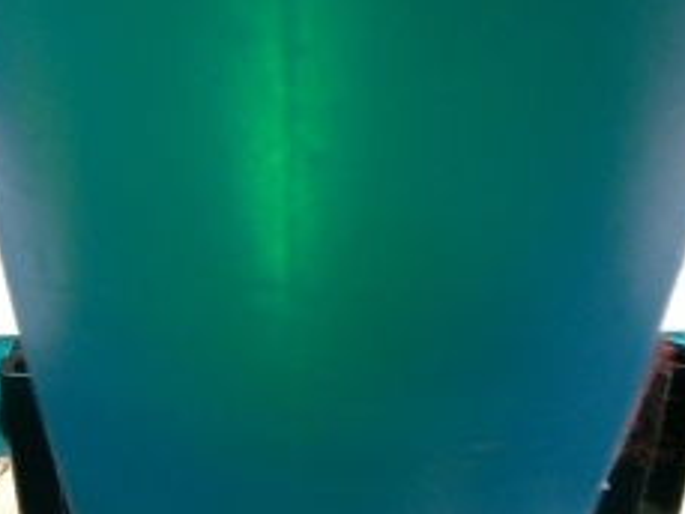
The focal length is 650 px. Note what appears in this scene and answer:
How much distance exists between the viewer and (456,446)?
0.051 meters

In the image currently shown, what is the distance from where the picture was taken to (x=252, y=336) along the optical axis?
1.70 inches

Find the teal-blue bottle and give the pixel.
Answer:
(339, 195)

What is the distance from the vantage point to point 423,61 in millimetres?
39

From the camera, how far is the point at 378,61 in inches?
1.68

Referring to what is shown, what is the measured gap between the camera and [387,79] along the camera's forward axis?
1.54 inches

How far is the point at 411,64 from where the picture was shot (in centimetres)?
4.0

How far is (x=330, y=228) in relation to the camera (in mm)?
39
